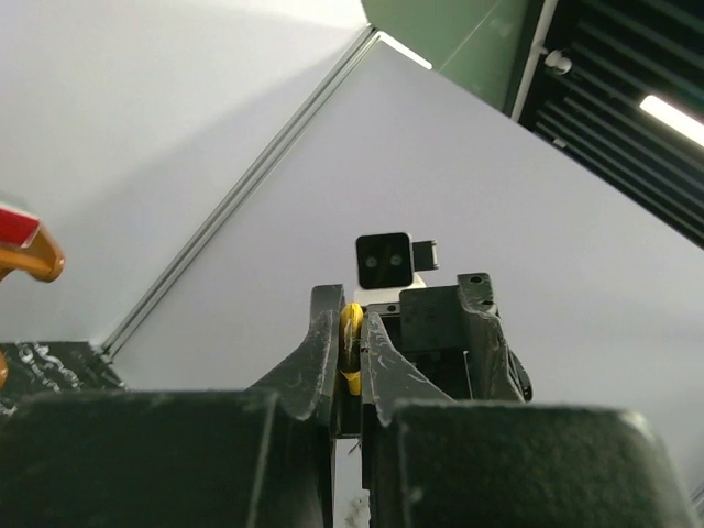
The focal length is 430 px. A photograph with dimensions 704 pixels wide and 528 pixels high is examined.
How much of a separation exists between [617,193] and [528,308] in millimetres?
278

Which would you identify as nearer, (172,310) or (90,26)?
(90,26)

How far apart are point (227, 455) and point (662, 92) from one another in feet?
10.27

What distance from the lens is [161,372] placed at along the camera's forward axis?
3.153 ft

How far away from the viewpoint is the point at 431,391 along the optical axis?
82mm

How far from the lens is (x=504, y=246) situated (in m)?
0.84

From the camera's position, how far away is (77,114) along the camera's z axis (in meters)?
0.59

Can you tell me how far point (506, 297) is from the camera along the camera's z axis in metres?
0.82

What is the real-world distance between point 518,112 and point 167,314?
9.269ft

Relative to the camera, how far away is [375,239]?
318 mm

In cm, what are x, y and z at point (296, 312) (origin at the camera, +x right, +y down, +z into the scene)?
(-12.1, 9.5, 91.4)

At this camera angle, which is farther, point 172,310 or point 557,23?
point 557,23

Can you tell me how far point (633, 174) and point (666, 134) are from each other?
458 mm

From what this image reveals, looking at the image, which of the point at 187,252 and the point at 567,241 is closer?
the point at 567,241

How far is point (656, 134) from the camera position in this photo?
2663 mm

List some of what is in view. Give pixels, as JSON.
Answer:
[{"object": "knife", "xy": [350, 336]}]

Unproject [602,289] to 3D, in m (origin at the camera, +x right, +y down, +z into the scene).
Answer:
(0.462, 0.041, 0.791)

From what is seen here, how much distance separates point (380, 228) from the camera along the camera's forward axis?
0.90 m
